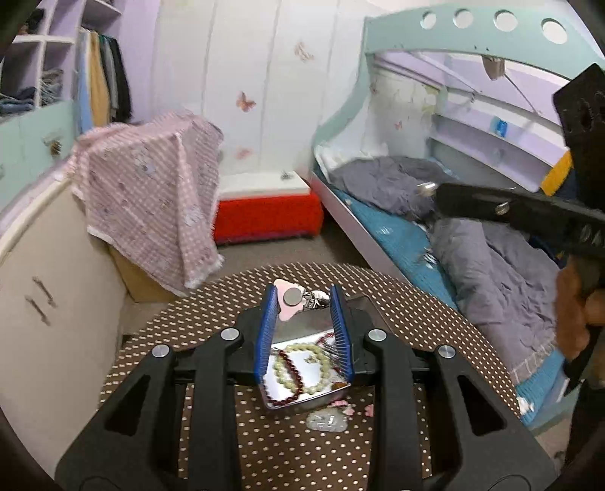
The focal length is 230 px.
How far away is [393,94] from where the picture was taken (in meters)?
1.515

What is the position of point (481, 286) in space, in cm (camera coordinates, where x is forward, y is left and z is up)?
(58.7, -58.0, -17.3)

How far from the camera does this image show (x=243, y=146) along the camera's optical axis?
144.7cm

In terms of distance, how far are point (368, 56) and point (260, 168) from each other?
1.146 meters

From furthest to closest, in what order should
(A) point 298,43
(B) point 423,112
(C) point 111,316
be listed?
1. (B) point 423,112
2. (A) point 298,43
3. (C) point 111,316

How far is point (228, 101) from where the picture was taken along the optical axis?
1.241m

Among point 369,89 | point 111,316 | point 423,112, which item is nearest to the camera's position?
point 111,316

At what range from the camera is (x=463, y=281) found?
0.660m

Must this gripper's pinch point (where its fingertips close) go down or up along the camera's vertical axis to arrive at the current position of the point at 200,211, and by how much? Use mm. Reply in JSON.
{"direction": "up", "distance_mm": 116}

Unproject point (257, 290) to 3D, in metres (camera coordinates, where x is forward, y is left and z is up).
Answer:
(0.333, 0.068, -0.083)

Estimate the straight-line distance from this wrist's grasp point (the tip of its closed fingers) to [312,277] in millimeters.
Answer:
238

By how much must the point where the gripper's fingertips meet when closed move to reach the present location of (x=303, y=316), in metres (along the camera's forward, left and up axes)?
(0.106, 0.001, -0.053)

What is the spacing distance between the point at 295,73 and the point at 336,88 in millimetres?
310

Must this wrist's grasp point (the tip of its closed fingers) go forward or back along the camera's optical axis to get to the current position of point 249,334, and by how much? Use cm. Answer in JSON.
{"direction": "back", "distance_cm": 5.0}

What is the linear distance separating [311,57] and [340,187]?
0.903 meters

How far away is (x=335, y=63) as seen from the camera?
4.190 feet

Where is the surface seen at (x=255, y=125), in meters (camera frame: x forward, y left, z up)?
(1.392, 0.316, 0.706)

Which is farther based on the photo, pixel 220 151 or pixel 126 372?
pixel 220 151

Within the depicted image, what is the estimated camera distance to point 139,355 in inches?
8.15

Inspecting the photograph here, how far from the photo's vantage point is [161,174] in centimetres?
69.5

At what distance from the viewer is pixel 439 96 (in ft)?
5.211

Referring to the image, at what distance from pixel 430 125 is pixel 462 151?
1.484 feet

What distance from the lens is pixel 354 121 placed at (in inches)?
61.75

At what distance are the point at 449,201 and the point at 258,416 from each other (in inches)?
9.98

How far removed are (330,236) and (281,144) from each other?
2.437 feet

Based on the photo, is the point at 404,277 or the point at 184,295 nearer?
the point at 404,277
